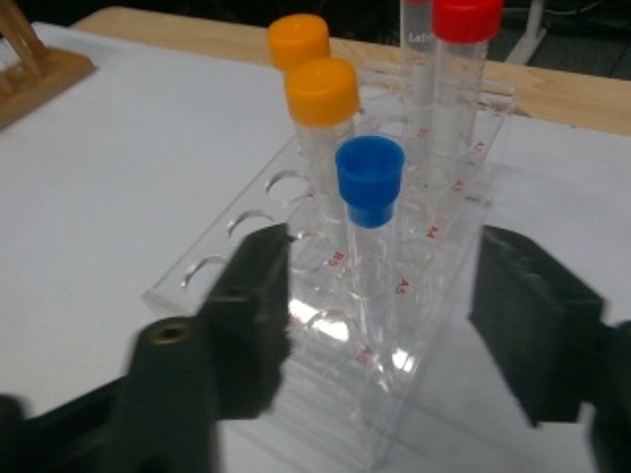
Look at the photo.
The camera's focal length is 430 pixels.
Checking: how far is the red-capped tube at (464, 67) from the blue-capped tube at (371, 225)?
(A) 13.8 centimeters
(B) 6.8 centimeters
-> B
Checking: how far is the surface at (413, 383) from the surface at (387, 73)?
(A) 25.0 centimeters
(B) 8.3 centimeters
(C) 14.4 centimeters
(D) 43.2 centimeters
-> C
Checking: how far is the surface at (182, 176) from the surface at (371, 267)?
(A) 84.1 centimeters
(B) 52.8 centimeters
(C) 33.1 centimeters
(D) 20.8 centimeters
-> D
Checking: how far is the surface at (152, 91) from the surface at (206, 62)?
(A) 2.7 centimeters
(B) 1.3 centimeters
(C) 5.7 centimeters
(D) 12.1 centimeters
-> C
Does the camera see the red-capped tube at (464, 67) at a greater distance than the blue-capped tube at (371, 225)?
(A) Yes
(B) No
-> A
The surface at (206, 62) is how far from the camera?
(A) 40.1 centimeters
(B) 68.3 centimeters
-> A
